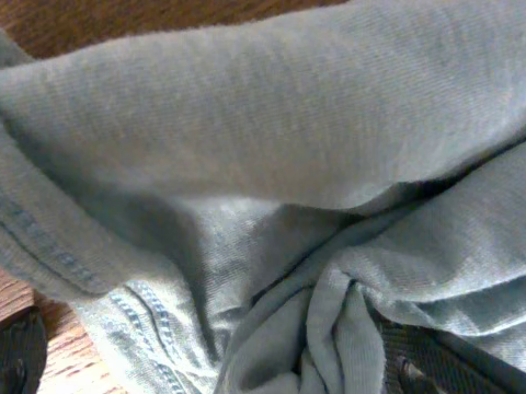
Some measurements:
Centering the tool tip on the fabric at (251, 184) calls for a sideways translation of 8 mm right.
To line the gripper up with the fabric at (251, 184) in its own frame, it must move 42 mm up.
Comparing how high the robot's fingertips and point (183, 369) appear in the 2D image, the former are higher.
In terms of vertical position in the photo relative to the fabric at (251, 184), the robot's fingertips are further down.
